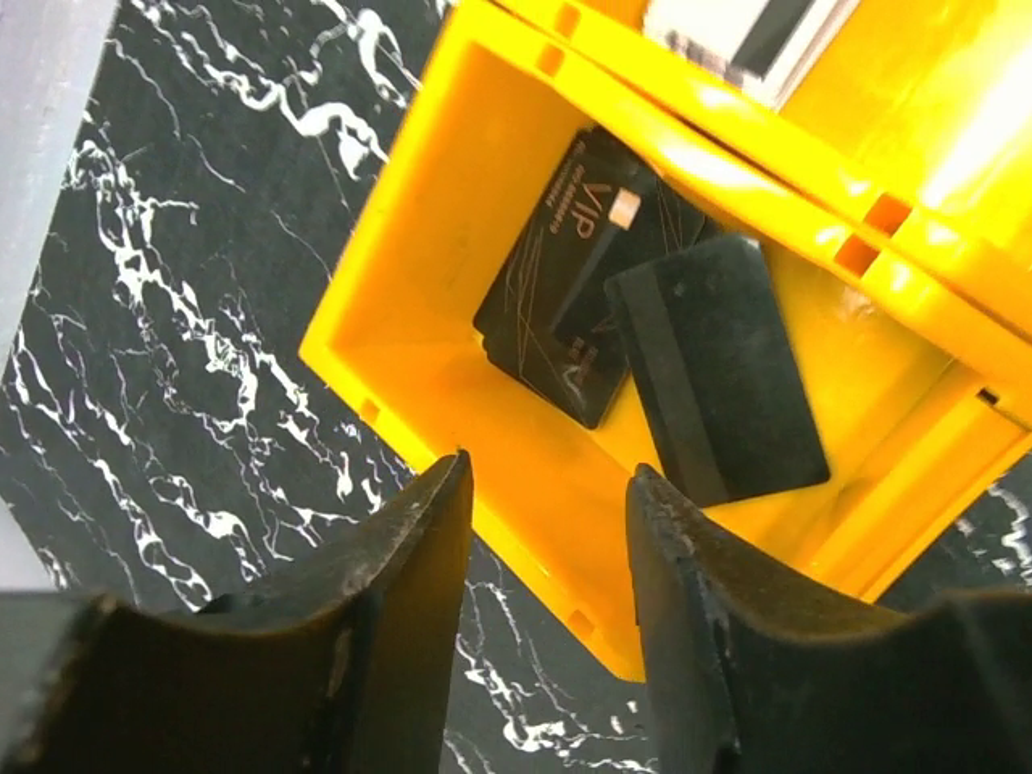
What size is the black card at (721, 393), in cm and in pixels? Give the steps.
Real size ≈ 8.4 cm
Endpoints: (678, 254), (754, 496)
Size in pixels = sqrt((754 - 678)^2 + (496 - 254)^2) = 254 px
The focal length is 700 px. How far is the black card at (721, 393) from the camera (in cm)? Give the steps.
Distance = focal length * real size / size in pixels = 700 * 8.4 / 254 = 23.1 cm
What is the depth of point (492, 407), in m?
0.242
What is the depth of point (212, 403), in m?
0.375
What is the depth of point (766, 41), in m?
0.210
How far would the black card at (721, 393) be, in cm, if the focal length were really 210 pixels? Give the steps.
Distance = focal length * real size / size in pixels = 210 * 8.4 / 254 = 6.9 cm
